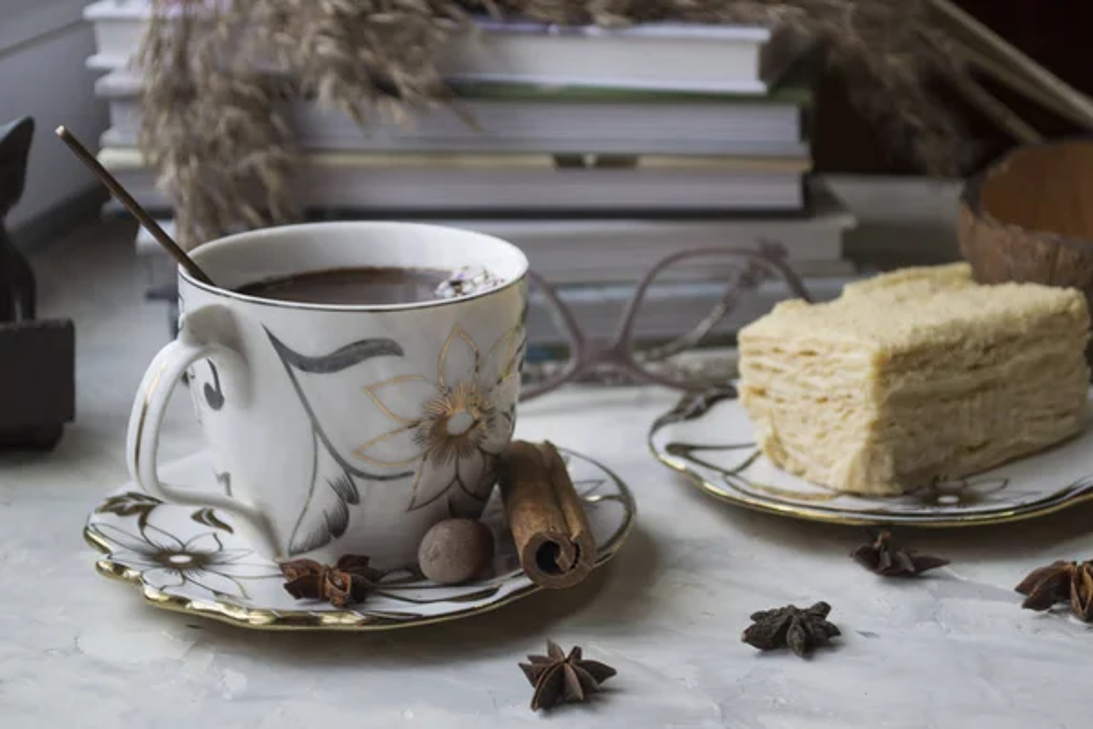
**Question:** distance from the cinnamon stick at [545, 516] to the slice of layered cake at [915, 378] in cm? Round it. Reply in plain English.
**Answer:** Going straight from the cinnamon stick at [545, 516] to the slice of layered cake at [915, 378] covers 12 centimetres.

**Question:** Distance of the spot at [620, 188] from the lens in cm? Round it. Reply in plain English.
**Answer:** By my estimate, the spot at [620, 188] is 78 centimetres from the camera.

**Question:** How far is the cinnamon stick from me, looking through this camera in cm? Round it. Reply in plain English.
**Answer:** The camera is separated from the cinnamon stick by 58 centimetres.

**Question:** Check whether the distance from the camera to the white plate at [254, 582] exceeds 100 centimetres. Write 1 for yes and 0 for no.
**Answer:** 0

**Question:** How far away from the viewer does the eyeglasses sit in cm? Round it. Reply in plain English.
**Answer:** The camera is separated from the eyeglasses by 75 centimetres.

